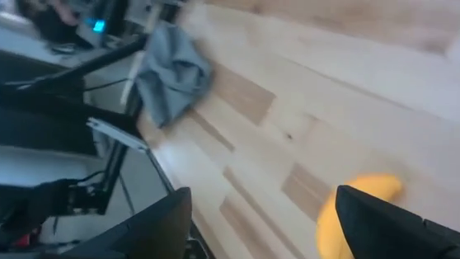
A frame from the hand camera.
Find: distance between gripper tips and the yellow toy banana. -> 5.5 inches, roughly.
